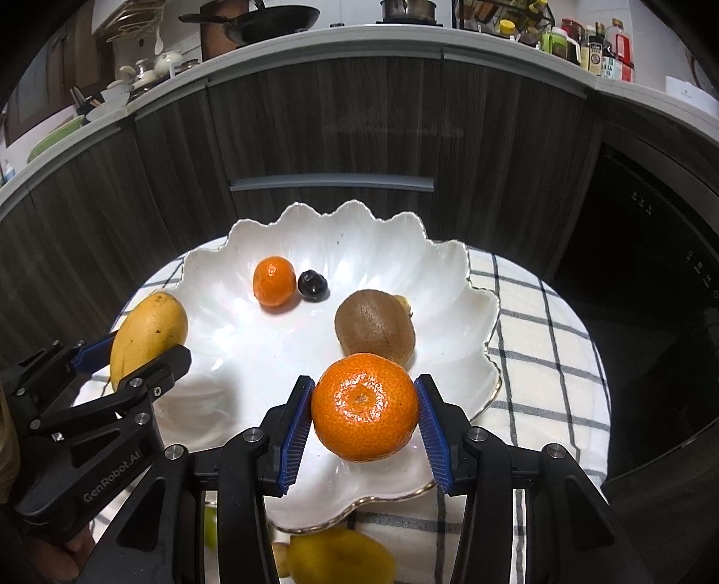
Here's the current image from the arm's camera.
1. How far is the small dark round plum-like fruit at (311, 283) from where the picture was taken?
10.2 inches
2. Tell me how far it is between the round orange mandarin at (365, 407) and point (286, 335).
6.6 inches
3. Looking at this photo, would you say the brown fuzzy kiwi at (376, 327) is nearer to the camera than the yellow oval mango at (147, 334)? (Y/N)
N
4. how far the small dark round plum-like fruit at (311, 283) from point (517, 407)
8.5 inches
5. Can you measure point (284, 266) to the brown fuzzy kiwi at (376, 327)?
4.4 inches
